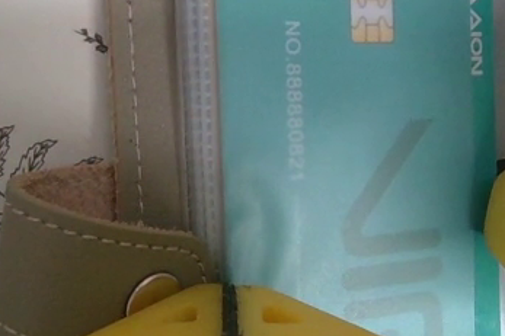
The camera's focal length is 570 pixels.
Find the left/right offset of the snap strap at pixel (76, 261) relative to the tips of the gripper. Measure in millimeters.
Left by 22mm
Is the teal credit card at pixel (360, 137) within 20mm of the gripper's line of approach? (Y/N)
N
